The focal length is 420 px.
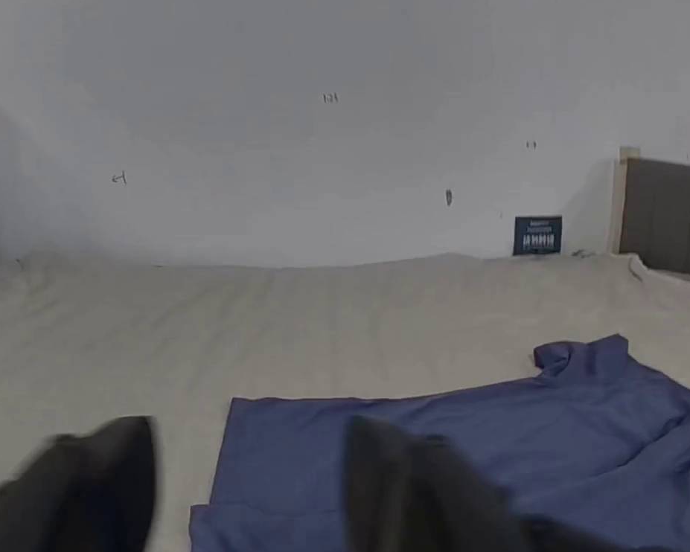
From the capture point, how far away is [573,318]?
78.4cm

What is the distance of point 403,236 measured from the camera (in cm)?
122.2

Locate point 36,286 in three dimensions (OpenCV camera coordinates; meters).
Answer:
(-0.774, 0.042, 0.871)

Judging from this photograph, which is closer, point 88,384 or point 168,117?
point 88,384

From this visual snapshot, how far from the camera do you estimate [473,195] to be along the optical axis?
1203mm

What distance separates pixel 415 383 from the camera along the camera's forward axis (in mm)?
603

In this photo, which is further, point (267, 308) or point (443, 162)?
point (443, 162)

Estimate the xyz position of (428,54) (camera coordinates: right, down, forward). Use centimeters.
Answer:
(25.9, -60.5, 107.2)

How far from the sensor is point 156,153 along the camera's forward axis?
1.097m

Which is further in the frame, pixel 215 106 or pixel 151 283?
pixel 215 106

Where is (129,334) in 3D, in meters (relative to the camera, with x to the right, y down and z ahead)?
(-0.382, 0.113, 0.689)

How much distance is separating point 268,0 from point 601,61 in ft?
3.457

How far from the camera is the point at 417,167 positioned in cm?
116.6

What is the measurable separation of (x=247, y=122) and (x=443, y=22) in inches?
24.98

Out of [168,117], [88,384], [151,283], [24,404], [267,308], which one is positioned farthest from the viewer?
[168,117]

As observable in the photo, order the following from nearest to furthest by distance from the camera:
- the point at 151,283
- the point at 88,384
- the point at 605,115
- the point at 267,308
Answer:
the point at 88,384 → the point at 267,308 → the point at 151,283 → the point at 605,115

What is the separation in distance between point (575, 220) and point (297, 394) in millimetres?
1115

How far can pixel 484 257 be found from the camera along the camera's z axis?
4.146 ft

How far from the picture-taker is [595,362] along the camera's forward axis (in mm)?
595

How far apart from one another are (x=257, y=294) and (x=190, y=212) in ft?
1.351

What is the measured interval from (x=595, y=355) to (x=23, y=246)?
160.0cm

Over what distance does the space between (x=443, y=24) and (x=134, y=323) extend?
3.634 ft

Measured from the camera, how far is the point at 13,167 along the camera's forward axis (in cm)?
106.0
